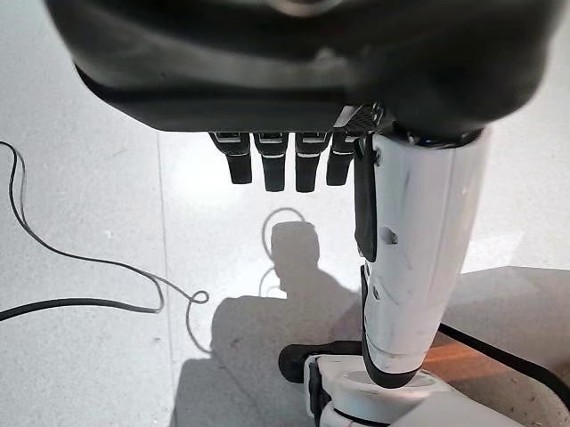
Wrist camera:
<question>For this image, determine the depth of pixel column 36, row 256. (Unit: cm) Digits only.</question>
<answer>54.3</answer>
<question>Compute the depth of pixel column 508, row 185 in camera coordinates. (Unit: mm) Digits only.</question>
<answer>585</answer>
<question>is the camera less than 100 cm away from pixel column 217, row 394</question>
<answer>yes</answer>
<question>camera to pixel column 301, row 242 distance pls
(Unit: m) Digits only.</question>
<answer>0.549</answer>
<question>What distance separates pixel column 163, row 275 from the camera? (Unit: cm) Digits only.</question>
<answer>53.2</answer>
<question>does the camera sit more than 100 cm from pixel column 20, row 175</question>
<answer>no</answer>
